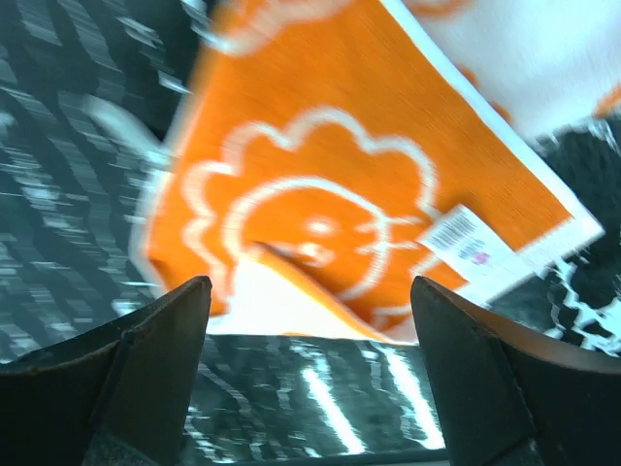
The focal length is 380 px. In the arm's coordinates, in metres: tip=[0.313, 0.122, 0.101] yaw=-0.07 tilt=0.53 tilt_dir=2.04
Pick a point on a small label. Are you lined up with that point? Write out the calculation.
Small label: pixel (460, 238)
Spot straight below the gripper: (351, 216)
Gap right in the image ≈ 0.061 m
Gap up in the image ≈ -0.009 m
Image right, in the arm's axes = (cos(yaw), sin(yaw)) = (cos(-0.07), sin(-0.07)) = (0.998, -0.070)
Image up, in the arm's axes = (-sin(yaw), cos(yaw)) = (0.070, 0.998)
Move = gap right × image right + gap up × image up = 0.061 × (0.998, -0.070) + (-0.009) × (0.070, 0.998) = (0.060, -0.013) m
New position = tip + move = (0.313, 0.122) + (0.060, -0.013) = (0.373, 0.109) m
Length of the move = √(0.060² + (-0.013)²) = 0.061 m
Lined up (within 0.02 m)? 0.061 ≥ 0.02, so no
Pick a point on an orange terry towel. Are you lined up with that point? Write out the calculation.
Orange terry towel: pixel (343, 167)
Spot straight below the gripper: (351, 216)
Gap right in the image ≈ -0.004 m
Gap up in the image ≈ 0.029 m
Image right, in the arm's axes = (cos(yaw), sin(yaw)) = (cos(-0.07), sin(-0.07)) = (0.998, -0.070)
Image up, in the arm's axes = (-sin(yaw), cos(yaw)) = (0.070, 0.998)
Move = gap right × image right + gap up × image up = -0.004 × (0.998, -0.070) + 0.029 × (0.070, 0.998) = (-0.002, 0.029) m
New position = tip + move = (0.313, 0.122) + (-0.002, 0.029) = (0.311, 0.151) m
Length of the move = √((-0.002)² + 0.029²) = 0.029 m
Lined up (within 0.02 m)? 0.029 ≥ 0.02, so no
